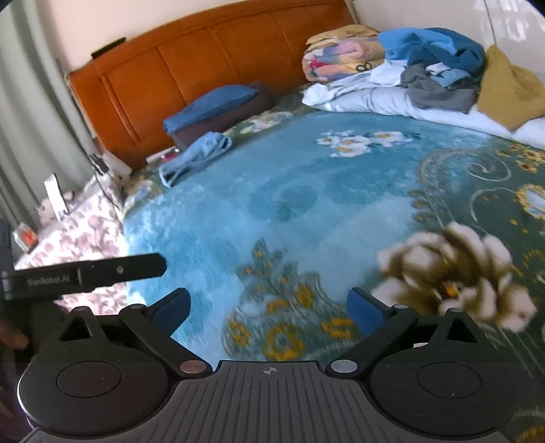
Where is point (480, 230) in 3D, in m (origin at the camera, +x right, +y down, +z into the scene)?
(0.220, -0.002, 0.200)

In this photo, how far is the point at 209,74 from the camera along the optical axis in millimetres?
1002

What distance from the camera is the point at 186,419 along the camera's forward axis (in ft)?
0.123

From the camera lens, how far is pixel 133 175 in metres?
0.944

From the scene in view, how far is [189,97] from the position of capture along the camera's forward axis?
1.000 metres

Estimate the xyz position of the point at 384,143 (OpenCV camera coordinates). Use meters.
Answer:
(0.217, -0.169, 0.430)

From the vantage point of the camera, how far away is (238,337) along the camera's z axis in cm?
22.3

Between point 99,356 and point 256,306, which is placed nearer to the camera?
point 99,356

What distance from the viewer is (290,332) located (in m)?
0.207

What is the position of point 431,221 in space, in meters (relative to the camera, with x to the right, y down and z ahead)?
(0.178, -0.013, 0.241)

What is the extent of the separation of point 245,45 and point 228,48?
0.094 metres

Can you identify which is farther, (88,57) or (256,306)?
(88,57)

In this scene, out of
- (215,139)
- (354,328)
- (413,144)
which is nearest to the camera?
(354,328)

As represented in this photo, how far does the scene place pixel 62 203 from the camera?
65.1 centimetres

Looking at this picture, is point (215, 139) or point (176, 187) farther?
point (215, 139)

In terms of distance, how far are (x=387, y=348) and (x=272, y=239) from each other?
0.855ft

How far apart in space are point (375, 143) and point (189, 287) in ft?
1.350

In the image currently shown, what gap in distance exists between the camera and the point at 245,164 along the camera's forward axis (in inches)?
22.88

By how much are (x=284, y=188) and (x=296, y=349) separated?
0.283 meters

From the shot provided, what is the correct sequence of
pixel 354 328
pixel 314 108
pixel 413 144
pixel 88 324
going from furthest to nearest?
pixel 314 108 > pixel 413 144 > pixel 354 328 > pixel 88 324

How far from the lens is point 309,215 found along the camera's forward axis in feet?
1.095

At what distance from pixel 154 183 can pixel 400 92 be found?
0.749 meters

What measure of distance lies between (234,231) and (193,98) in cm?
93.5
